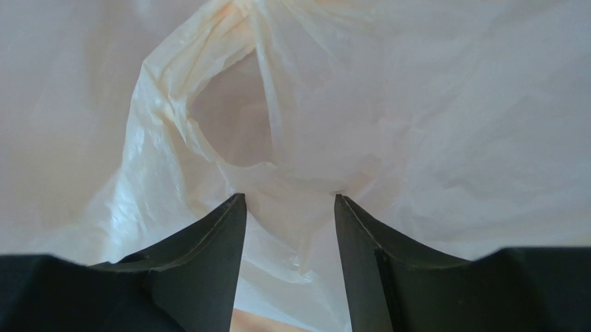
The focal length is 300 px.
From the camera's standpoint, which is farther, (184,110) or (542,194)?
(542,194)

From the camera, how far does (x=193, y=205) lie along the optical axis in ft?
0.67

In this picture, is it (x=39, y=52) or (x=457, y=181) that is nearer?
(x=39, y=52)

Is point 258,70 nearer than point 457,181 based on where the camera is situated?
Yes

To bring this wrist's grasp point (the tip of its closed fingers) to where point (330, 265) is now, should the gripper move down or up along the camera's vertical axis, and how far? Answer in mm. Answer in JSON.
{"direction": "down", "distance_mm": 50}

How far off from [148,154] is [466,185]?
0.699 feet

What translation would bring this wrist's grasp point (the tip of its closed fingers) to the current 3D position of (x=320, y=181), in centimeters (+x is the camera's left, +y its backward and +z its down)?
(-2.0, -5.1, -0.6)

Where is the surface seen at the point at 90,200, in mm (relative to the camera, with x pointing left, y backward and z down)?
(130, -190, 23)

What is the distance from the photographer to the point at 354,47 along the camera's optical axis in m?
0.18

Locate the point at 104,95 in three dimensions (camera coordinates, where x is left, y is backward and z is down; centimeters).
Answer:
(10.6, -16.7, -3.9)

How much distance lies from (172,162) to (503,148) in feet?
0.72

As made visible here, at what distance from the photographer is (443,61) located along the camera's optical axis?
19.2cm

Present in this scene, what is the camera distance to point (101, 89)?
0.541 feet

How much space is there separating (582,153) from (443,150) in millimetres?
89

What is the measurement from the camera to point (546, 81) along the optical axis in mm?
190

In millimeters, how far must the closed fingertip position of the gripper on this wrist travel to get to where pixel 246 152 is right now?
65

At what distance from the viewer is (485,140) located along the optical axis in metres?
0.20

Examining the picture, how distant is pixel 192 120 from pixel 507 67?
0.669 feet

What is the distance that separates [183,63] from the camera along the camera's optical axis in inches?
6.57

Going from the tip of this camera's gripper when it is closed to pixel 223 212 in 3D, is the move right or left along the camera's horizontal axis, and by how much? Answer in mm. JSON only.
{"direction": "left", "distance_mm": 25}

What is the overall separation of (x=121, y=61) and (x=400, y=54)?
0.17 meters

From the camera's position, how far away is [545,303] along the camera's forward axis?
30 millimetres

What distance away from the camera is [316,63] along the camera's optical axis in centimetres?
18.4

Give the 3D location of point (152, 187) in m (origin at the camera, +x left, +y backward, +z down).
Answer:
(0.090, -0.192, 0.015)

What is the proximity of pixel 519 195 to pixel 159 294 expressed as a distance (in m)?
0.24
